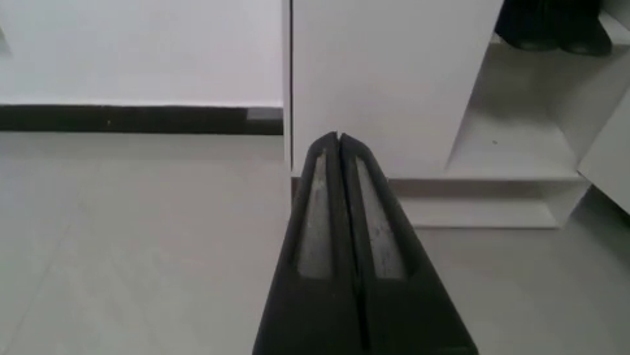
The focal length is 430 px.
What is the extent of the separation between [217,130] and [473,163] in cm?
51.1

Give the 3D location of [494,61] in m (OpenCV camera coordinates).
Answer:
(0.352, -0.228, 0.841)

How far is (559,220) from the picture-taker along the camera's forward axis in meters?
0.762

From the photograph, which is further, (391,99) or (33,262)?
(33,262)

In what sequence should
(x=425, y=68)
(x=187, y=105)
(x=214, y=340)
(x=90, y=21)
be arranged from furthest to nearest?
(x=187, y=105), (x=90, y=21), (x=214, y=340), (x=425, y=68)

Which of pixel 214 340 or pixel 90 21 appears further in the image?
pixel 90 21

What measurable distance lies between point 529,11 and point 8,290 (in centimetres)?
87.7

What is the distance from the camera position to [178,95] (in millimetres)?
844

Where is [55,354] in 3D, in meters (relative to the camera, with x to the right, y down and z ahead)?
(-0.363, 0.247, 0.589)

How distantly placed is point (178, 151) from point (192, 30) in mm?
250

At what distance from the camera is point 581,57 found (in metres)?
0.685

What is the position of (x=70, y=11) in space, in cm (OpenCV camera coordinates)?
(-42.0, -28.6, 71.1)

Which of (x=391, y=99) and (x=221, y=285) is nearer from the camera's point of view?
(x=391, y=99)

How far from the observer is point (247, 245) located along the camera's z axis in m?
0.728

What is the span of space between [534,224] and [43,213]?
0.880 metres

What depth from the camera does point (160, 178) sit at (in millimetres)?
819

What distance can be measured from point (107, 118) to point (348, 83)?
0.585m

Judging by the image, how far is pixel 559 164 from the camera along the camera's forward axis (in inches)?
27.29

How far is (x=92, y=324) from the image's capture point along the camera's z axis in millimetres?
621

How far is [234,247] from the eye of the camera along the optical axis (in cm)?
72.3

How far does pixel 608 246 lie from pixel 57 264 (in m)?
0.944

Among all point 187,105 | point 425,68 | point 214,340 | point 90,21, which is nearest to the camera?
point 425,68

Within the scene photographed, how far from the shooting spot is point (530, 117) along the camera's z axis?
77.2 cm
